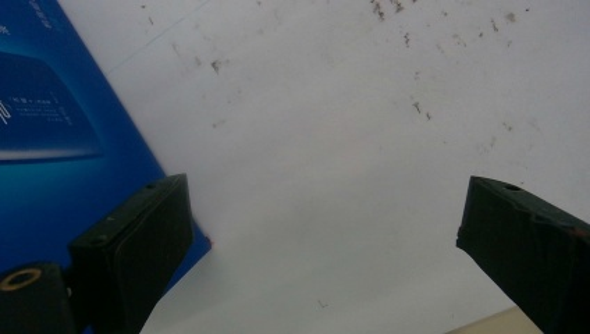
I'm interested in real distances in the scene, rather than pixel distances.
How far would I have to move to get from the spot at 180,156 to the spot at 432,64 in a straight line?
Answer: They're about 19.2 centimeters apart.
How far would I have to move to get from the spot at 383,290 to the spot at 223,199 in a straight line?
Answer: They're about 14.0 centimeters apart.
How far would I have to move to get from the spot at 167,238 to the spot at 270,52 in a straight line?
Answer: They're about 16.5 centimeters apart.
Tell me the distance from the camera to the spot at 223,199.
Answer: Its depth is about 23.3 centimeters.
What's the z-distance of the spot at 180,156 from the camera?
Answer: Roughly 23.3 centimeters.
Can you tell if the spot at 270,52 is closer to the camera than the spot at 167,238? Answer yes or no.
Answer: no
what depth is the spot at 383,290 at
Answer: I'd estimate 22.8 centimeters.
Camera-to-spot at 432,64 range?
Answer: The depth is 19.8 centimeters.
